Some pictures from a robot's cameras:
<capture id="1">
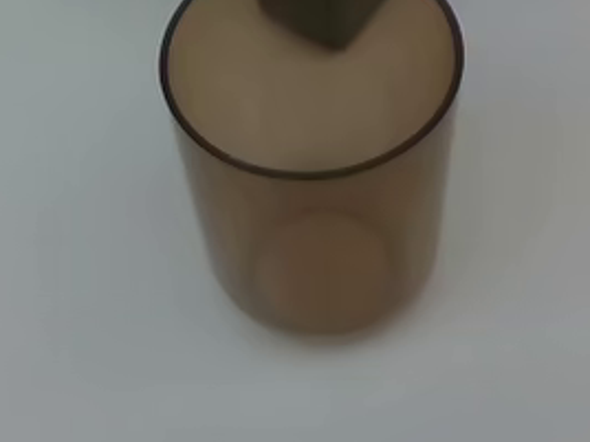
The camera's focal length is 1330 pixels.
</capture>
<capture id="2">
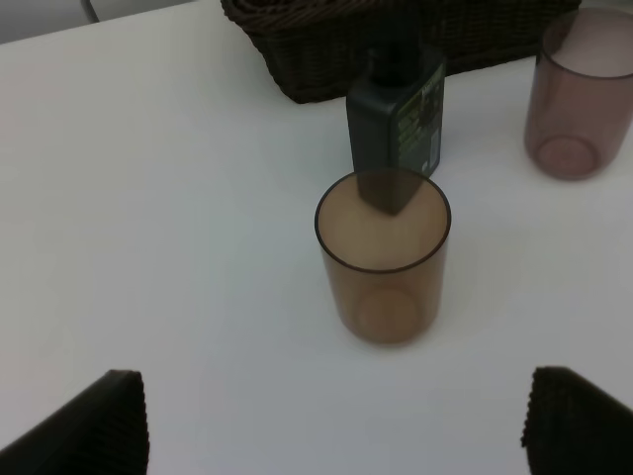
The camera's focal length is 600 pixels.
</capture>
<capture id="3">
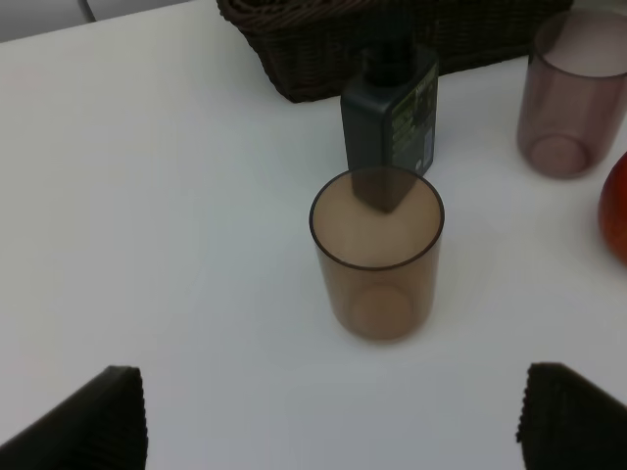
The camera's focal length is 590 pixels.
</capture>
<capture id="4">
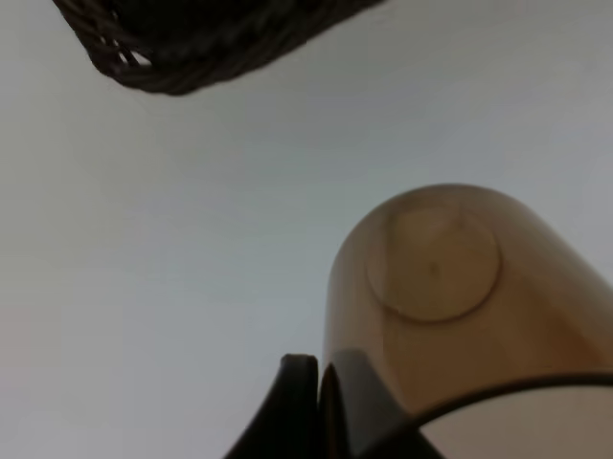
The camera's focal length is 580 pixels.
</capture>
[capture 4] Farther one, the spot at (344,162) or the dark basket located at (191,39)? spot at (344,162)
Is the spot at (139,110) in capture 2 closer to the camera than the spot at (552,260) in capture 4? no
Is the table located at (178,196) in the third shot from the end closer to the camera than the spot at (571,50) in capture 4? no
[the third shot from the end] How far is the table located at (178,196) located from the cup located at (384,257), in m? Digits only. 0.177
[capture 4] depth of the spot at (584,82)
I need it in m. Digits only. 0.272
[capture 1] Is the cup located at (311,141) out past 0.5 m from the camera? no
